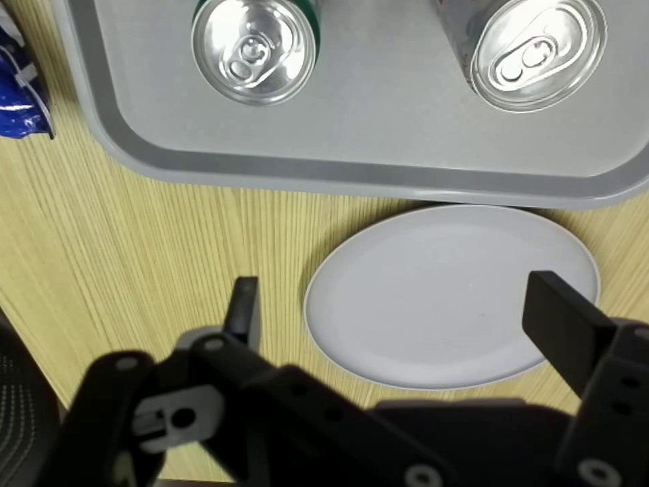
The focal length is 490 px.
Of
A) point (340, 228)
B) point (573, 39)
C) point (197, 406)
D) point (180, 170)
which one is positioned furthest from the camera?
point (340, 228)

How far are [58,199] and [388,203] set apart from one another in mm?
276

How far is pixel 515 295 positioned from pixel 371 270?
0.138 metres

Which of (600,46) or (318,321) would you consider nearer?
(600,46)

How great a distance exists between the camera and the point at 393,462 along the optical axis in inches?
2.84

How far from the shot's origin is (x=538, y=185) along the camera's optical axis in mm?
377

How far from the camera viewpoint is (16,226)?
16.84 inches

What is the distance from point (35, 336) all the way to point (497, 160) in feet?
1.676

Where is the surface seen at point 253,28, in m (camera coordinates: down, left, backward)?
(-0.090, 0.030, -0.205)

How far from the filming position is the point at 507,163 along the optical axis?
1.222 ft

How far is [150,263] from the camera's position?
17.97 inches

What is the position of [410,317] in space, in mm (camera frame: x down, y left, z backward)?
(73, -84, -496)

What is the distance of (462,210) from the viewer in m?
0.394

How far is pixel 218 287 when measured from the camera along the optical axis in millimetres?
476

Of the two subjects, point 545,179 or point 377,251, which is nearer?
point 545,179

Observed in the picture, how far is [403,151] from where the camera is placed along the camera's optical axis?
36.7cm

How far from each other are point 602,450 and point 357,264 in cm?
37.0
